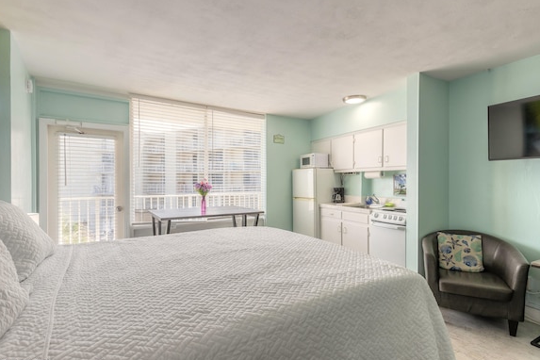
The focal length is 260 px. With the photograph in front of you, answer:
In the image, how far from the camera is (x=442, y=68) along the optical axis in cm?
284

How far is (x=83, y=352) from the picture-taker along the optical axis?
0.70m

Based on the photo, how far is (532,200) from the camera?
2.51m

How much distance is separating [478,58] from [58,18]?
3713 mm

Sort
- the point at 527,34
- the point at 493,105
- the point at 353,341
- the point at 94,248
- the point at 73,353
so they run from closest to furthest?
the point at 73,353 → the point at 353,341 → the point at 94,248 → the point at 527,34 → the point at 493,105

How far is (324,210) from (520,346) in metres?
2.78

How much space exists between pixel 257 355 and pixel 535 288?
311cm

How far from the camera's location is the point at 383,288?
1180 mm

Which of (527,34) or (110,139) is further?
(110,139)

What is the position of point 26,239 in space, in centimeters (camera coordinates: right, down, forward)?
(-117, 29, 130)

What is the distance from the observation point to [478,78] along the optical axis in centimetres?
295

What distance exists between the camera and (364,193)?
4376 millimetres

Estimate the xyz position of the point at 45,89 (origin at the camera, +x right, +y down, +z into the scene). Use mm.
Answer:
(-2787, -1131, 3356)

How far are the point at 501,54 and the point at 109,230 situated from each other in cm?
506

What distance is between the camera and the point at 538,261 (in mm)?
2178

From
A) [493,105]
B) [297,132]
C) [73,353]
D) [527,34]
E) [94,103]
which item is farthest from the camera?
[297,132]

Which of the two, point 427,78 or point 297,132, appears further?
point 297,132

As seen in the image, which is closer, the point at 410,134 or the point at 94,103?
the point at 410,134

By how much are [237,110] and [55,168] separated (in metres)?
2.73

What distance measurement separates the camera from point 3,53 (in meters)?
2.23

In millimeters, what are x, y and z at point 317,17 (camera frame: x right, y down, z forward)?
(353, -1210, 1963)

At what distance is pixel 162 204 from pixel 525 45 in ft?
15.3

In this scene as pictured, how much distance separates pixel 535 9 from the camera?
1817mm
